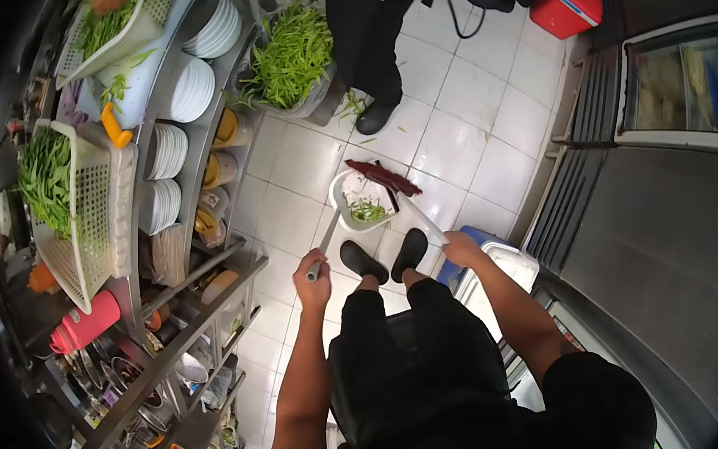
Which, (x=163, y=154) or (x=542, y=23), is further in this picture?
(x=542, y=23)

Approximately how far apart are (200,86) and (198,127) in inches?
5.66

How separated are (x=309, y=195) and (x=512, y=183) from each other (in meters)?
1.02

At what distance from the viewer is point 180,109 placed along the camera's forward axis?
55.5 cm

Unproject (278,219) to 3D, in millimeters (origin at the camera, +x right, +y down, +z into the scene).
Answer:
(-420, -22, 1321)

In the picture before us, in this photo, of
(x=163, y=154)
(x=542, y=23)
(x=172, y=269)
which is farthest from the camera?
(x=542, y=23)

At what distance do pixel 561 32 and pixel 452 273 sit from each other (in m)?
1.50

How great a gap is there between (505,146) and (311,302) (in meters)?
1.17

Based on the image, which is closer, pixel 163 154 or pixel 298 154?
pixel 163 154

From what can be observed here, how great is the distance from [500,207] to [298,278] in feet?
3.54

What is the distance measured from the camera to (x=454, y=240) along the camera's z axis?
0.58 meters

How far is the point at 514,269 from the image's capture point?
2.812 feet

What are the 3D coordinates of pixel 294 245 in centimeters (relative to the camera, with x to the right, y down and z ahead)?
(-33.4, 11.0, 133.6)

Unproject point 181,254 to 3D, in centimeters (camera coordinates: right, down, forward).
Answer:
(-61.4, 10.9, 75.0)

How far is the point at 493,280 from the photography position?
46.6 centimetres

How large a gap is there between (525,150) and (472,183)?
35.4cm

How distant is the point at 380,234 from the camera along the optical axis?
1246 millimetres

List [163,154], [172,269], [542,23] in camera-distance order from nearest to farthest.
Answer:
[163,154], [172,269], [542,23]

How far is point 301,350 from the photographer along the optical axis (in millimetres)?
451

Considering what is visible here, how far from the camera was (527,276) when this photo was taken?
0.86 m

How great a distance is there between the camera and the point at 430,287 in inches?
35.42

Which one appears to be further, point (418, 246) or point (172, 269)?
point (418, 246)

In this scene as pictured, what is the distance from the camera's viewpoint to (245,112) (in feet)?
2.93
